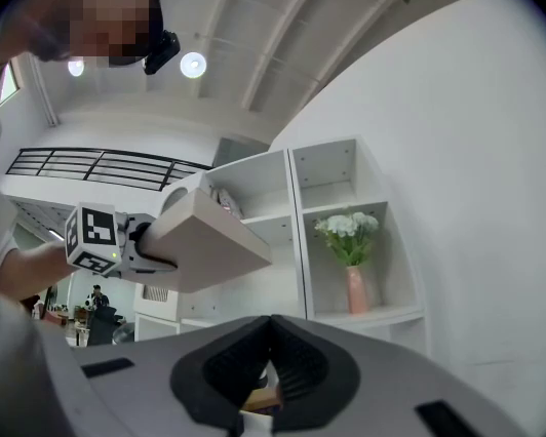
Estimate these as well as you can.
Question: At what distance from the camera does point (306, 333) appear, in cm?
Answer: In this image, the depth of point (306, 333) is roughly 7.2 centimetres.

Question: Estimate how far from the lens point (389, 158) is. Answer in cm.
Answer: In this image, the depth of point (389, 158) is roughly 57.8 centimetres.

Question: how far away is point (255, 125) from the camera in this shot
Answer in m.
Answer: The camera sees point (255, 125) at a depth of 3.977 metres.

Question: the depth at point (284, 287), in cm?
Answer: The range from the camera to point (284, 287) is 57.1 centimetres.

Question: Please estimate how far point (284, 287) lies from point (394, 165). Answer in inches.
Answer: The direct distance between point (284, 287) and point (394, 165) works out to 27.2 inches.

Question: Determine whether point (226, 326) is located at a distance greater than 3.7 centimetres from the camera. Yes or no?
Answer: Yes.

